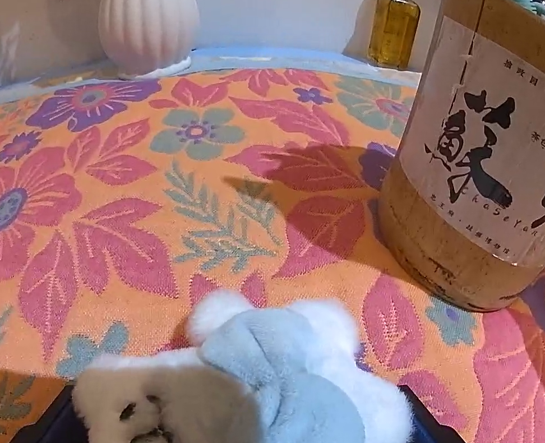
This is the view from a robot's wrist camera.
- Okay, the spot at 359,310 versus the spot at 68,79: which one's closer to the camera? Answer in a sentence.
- When the spot at 359,310 and the spot at 68,79 are compared by distance to the camera, the closer is the spot at 359,310.
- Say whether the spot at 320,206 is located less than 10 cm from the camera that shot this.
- no
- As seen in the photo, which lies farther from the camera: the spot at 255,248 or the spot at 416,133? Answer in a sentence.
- Between the spot at 416,133 and the spot at 255,248, the one that lies farther from the camera is the spot at 255,248.
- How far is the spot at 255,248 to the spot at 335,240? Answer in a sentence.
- The actual distance between the spot at 255,248 and the spot at 335,240 is close to 4 cm.
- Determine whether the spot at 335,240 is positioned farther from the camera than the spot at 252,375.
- yes
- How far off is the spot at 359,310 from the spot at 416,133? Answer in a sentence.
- The actual distance between the spot at 416,133 and the spot at 359,310 is close to 8 cm.
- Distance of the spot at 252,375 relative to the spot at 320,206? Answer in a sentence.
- A string stretched from the spot at 320,206 to the spot at 252,375 would measure 11 cm.
